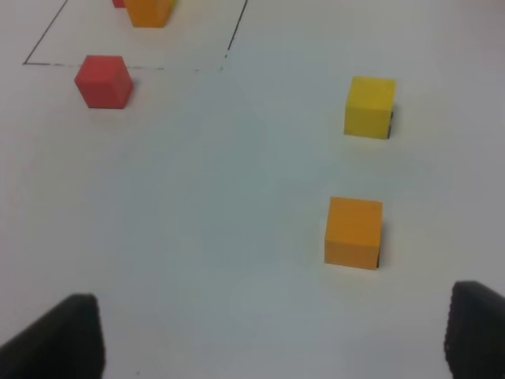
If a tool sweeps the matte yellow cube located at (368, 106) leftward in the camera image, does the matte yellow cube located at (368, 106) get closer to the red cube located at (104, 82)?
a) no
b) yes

b

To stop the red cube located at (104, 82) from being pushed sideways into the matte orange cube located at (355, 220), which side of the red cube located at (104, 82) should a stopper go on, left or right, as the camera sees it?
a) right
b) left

a

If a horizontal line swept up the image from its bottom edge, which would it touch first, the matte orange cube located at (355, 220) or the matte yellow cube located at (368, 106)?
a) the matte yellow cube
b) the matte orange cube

b

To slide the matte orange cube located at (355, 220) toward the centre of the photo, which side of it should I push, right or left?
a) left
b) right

b

